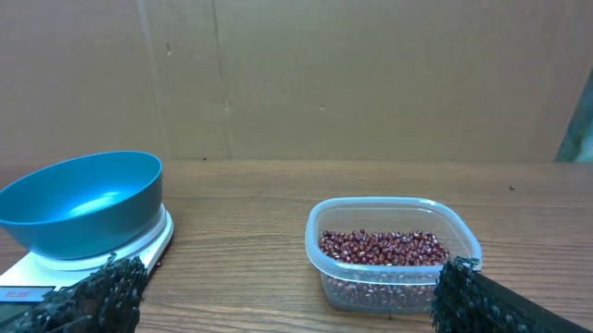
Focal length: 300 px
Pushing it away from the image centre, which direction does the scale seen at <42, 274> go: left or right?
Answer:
left
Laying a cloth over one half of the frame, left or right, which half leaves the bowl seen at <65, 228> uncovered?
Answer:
right
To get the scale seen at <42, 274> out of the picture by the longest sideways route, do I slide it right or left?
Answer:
right
